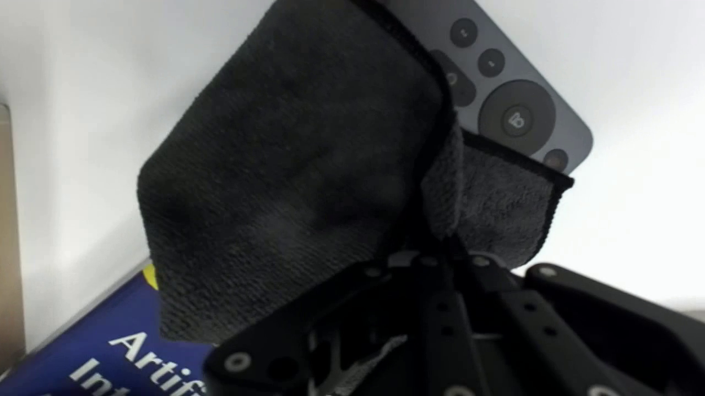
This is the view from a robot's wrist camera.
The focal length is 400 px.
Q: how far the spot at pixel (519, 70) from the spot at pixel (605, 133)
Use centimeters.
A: 6.1 cm
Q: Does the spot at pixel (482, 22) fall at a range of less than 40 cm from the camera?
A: yes
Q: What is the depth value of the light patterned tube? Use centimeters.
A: not in the image
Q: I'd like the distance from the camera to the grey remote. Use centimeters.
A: 20.0 cm
